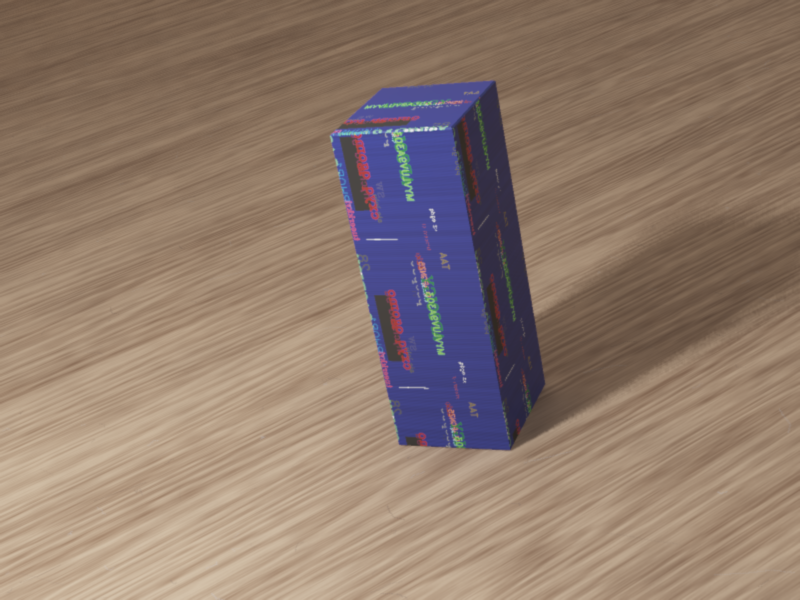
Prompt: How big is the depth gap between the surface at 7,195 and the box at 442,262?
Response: ~64.0 centimetres.

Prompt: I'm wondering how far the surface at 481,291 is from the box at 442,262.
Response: ~2.6 centimetres.

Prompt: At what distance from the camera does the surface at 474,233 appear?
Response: ~69.7 centimetres.

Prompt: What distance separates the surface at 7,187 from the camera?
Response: ~137.2 centimetres.

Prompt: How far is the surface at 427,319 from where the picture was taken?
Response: ~72.8 centimetres.

